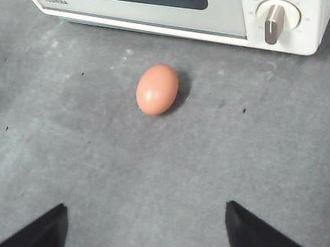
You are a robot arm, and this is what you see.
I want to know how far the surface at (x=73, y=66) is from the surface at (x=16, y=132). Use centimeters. 11.3cm
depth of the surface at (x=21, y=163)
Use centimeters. 41.5cm
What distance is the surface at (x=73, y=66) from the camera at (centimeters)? 46.1cm
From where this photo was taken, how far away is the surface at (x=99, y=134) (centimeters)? 39.9cm
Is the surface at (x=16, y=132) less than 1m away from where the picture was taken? yes
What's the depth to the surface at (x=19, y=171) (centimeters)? 41.0cm
